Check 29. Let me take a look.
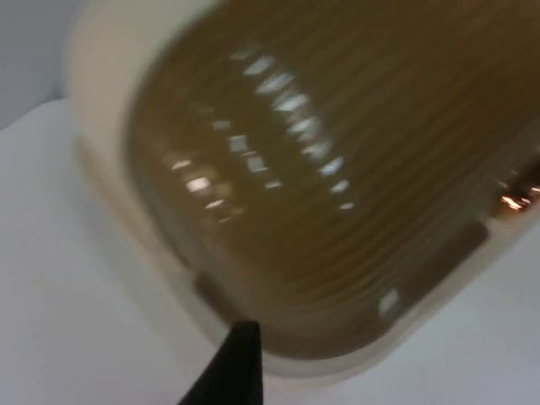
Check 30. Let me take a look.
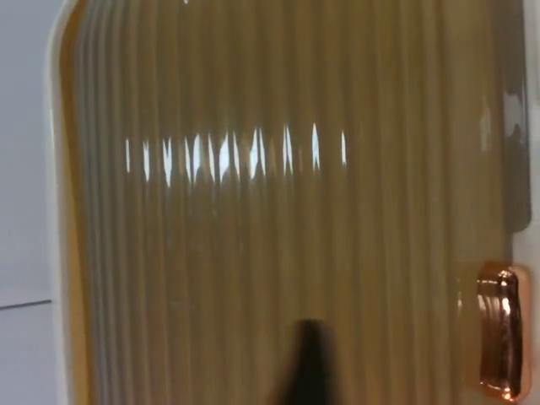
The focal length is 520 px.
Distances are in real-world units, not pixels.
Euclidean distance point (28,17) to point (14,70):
5cm.
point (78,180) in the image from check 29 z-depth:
47cm.
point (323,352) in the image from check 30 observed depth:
10cm.
